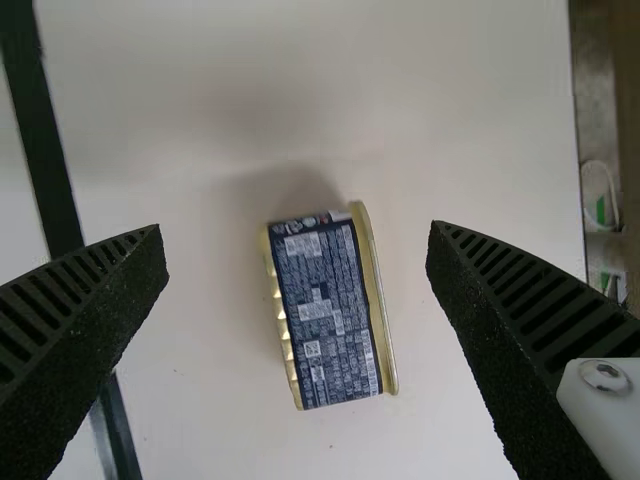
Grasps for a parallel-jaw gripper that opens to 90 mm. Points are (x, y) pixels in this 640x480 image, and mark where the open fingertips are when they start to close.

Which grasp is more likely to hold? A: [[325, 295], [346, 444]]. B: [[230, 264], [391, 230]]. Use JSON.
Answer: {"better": "B", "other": "finger_hits_object"}

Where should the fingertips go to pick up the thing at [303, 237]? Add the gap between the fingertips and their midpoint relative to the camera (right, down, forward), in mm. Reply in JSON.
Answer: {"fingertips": [[252, 313], [389, 283]], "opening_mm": 75, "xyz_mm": [1, 31, 210]}

